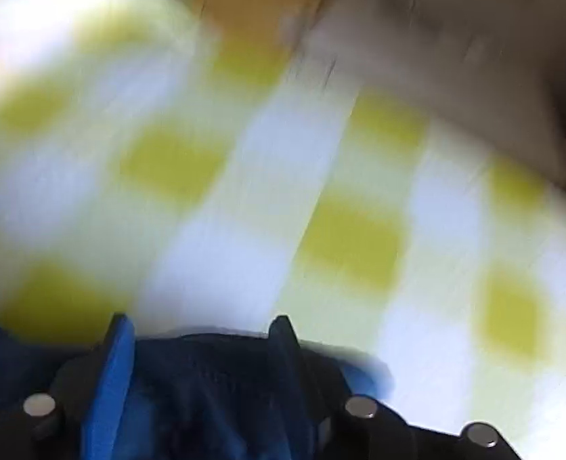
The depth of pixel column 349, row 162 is 221 millimeters.
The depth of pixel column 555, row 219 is 241 millimeters.
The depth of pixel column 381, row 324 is 172 millimeters.
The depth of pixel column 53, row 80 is 216 millimeters.
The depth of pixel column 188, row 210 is 184 millimeters.
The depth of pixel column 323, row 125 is 233 millimeters.
